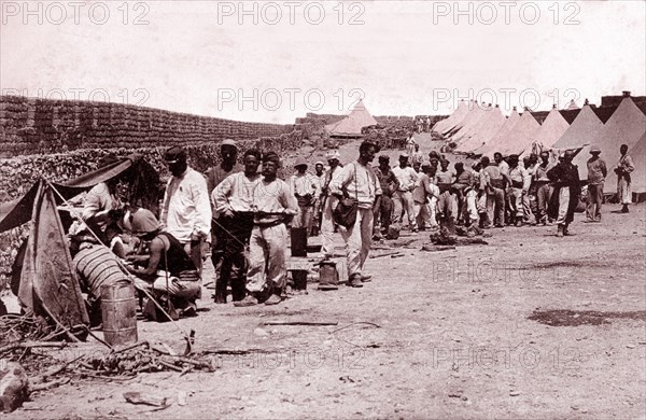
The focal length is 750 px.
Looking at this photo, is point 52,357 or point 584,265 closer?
point 52,357

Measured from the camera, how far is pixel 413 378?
228 inches

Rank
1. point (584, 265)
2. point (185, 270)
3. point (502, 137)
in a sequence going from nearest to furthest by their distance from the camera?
point (185, 270)
point (584, 265)
point (502, 137)

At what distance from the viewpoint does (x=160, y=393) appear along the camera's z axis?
5227 mm

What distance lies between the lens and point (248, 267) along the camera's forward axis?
8883mm

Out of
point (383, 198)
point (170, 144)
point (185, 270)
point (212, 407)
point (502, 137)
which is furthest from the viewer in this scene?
point (502, 137)

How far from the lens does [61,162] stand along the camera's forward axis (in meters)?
10.9

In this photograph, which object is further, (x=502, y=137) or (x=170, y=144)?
(x=502, y=137)

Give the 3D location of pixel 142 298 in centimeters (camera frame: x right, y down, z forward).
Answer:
(-193, 95, 802)

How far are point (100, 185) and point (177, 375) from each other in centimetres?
294

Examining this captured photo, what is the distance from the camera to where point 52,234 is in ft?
22.3

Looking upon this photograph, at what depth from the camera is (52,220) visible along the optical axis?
22.4 ft

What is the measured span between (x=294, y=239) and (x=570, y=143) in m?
17.8

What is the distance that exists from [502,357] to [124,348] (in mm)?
3143

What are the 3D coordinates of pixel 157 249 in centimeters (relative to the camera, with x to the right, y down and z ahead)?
(-167, 40, 757)

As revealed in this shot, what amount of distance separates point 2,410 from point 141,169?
414cm

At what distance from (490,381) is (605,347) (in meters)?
1.62

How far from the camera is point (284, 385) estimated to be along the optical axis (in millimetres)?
5562

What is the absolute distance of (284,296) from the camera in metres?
8.84

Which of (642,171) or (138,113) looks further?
(642,171)

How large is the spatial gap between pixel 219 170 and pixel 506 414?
5.51 m

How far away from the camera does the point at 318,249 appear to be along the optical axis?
42.0 feet

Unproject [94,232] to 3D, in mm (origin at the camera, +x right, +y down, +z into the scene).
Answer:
(-2391, 231, 7824)
